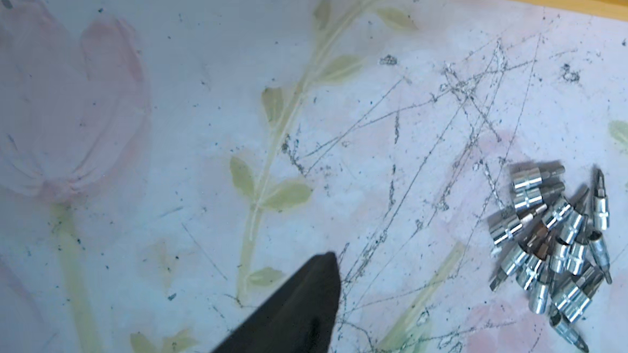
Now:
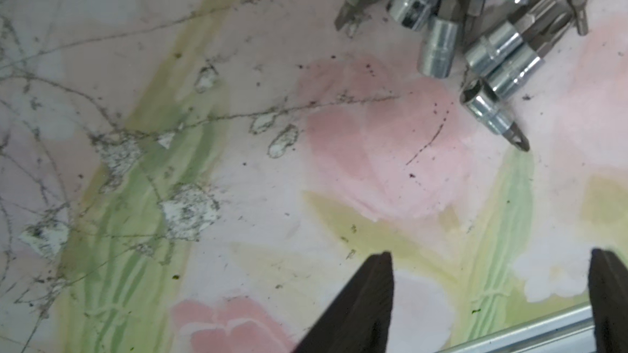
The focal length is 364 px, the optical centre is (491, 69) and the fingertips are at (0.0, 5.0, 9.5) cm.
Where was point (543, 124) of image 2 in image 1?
[594, 334]
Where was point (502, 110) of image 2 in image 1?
[572, 329]
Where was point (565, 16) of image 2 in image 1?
[600, 275]
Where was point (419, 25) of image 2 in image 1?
[531, 287]
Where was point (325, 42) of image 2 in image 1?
[482, 295]
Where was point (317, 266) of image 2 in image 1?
out of view
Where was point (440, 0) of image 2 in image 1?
[540, 274]
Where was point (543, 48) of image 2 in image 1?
[591, 293]
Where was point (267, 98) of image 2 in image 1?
[449, 327]
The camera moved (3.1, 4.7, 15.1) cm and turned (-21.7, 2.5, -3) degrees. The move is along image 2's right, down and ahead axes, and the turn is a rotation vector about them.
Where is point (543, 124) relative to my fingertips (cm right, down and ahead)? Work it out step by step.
Same point in image 1: (594, 334)
Lens distortion: small, but non-square pixels can throw off triangulation
Depth ~ 13.7 cm
Right of the camera = (x - centre x) * depth / focal length = (543 - 491) * 13.7 / 364 = 2.0 cm
Down from the camera = (y - centre y) * depth / focal length = (124 - 69) * 13.7 / 364 = 2.1 cm
From the fingertips = (right, down, depth) - fingertips = (2.0, 2.1, 13.7) - (0.0, 5.0, 9.5) = (2.0, -2.9, 4.2) cm
Between the fingers? no
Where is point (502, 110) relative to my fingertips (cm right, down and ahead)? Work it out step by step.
Same point in image 1: (572, 329)
Lens distortion: small, but non-square pixels can throw off triangulation
Depth ~ 12.5 cm
Right of the camera = (x - centre x) * depth / focal length = (502 - 491) * 12.5 / 364 = 0.4 cm
Down from the camera = (y - centre y) * depth / focal length = (110 - 69) * 12.5 / 364 = 1.4 cm
From the fingertips = (right, down, depth) - fingertips = (0.4, 1.4, 12.5) - (0.0, 5.0, 9.5) = (0.4, -3.6, 3.0) cm
Between the fingers? no
